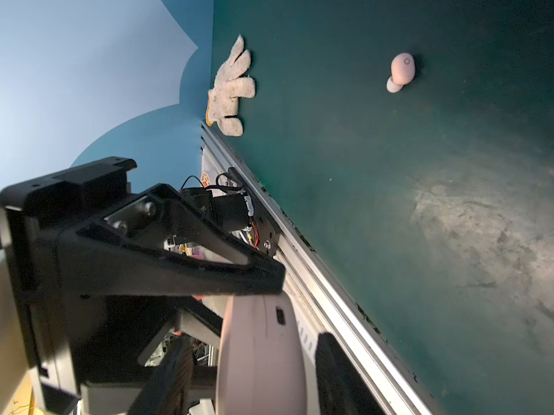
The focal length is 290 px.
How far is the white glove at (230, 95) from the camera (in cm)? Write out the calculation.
Actual size ~ 15.3 cm
Opposite edges: (220, 128), (245, 50)
Apparent size = sqrt((245 - 220)**2 + (128 - 50)**2) = 82 px
Depth = focal length * actual size / apparent size = 290 * 15.3 / 82 = 54.1 cm
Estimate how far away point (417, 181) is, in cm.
22.9
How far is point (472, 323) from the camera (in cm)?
20.5
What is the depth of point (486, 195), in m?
0.19
